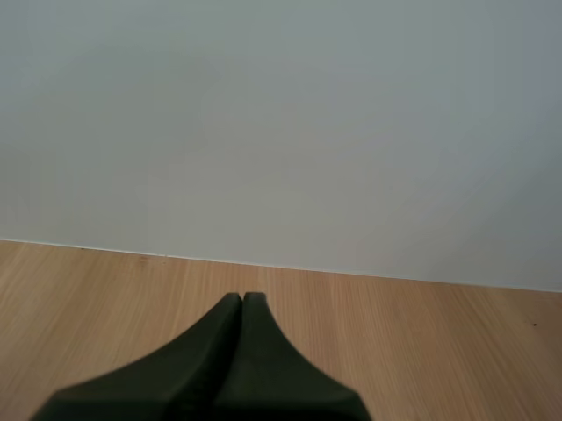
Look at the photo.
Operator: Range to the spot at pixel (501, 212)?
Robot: 35.8 centimeters
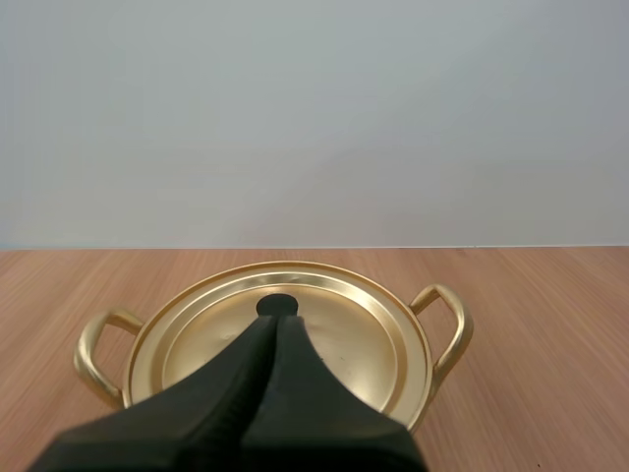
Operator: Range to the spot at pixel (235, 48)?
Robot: 34.0 centimeters
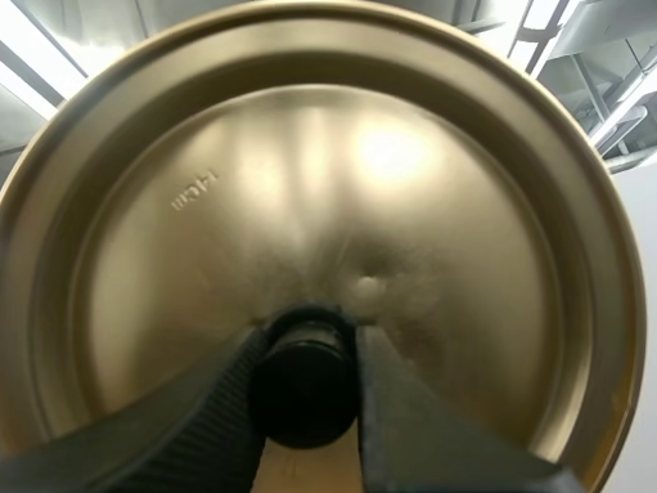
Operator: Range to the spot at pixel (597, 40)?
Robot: 233.1 centimeters
